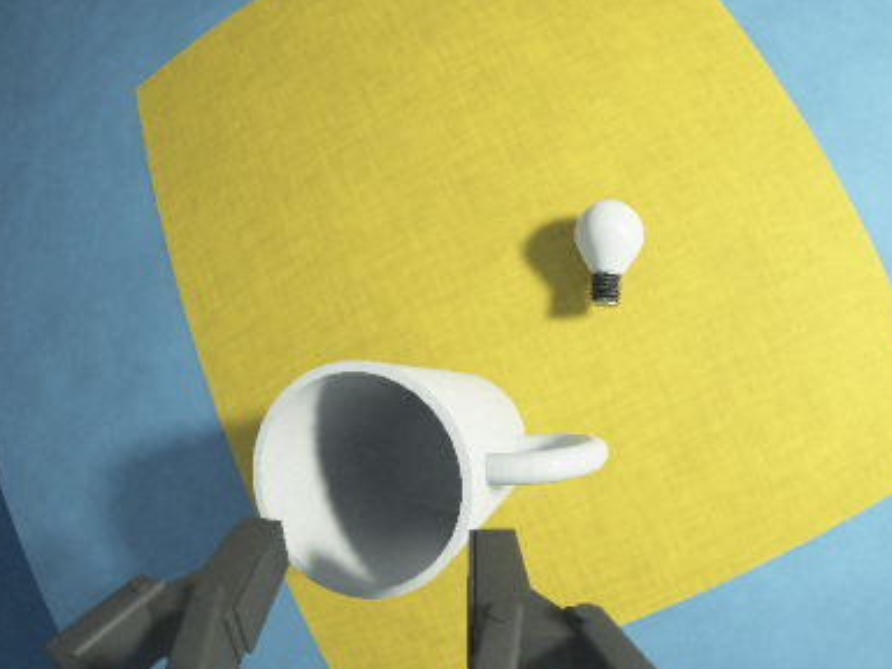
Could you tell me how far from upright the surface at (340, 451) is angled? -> ~0°
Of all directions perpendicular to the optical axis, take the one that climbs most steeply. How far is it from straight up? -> ~74°
